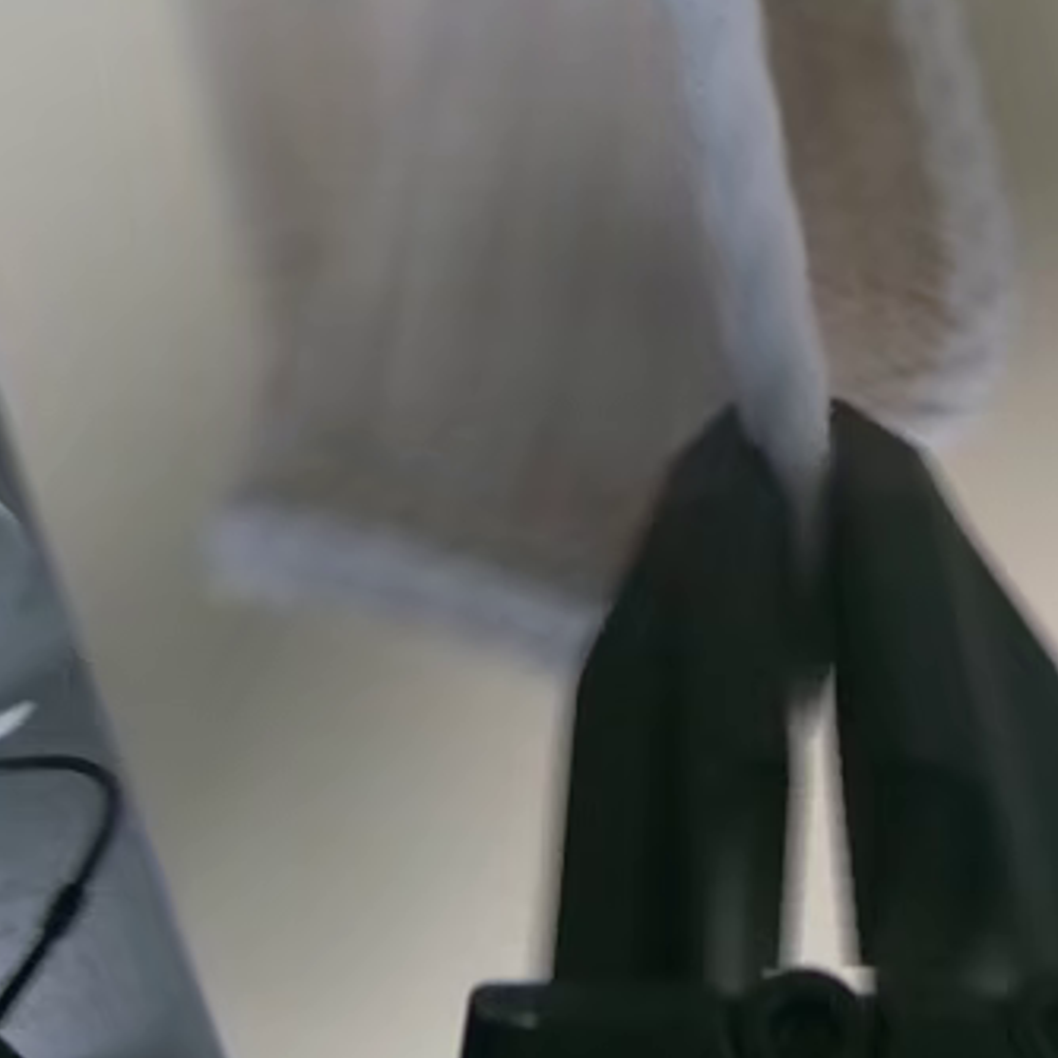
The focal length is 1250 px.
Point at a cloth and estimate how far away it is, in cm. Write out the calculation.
Pixel: (581, 20)
Edge pixels: (232, 147), (972, 66)
Span in pixels = √((972 - 232)² + (147 - 66)²) = 744 px
True span ≈ 11.3 cm
Depth = focal length · true span / span in pixels = 1250 · 11.3 / 744 = 19.0 cm
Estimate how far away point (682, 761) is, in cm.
8.2
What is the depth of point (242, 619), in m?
0.199
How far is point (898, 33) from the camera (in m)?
0.179
